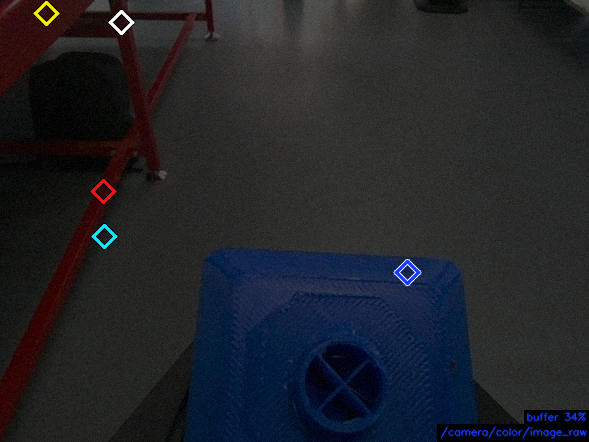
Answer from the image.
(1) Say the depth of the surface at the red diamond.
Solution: roughly 4.7 feet
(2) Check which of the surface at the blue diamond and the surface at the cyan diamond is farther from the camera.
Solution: the surface at the cyan diamond
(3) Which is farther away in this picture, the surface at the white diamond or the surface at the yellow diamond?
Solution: the surface at the white diamond
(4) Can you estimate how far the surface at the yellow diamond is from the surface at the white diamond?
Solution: roughly 1.5 feet
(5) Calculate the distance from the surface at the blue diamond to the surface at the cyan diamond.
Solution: roughly 5.1 feet
